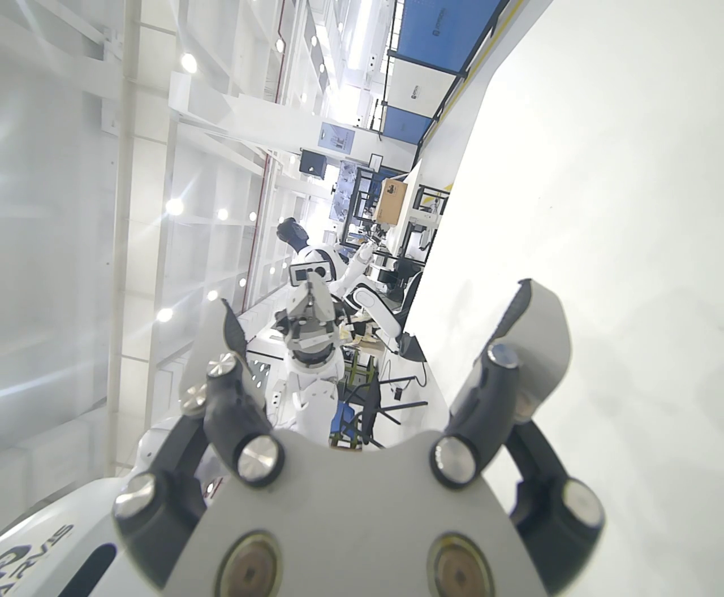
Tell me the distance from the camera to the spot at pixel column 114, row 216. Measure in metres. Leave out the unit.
2.85
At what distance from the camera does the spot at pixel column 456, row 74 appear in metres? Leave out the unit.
2.88
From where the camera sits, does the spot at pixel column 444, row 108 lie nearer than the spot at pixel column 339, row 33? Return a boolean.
true
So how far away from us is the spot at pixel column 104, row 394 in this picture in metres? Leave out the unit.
3.26
